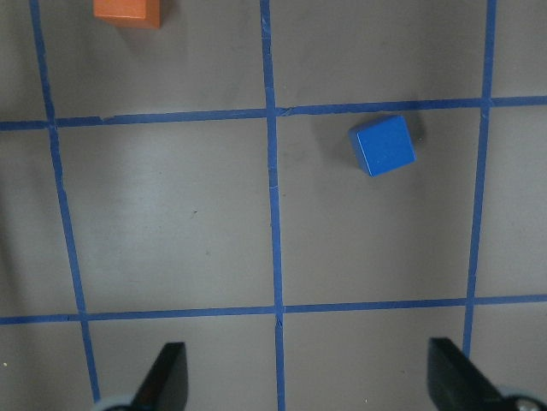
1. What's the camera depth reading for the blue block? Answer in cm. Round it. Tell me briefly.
Roughly 40 cm.
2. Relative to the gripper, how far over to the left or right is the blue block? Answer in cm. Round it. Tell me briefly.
9 cm to the right, more or less.
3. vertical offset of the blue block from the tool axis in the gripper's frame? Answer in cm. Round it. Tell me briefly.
Moving 9 cm up aligns it.
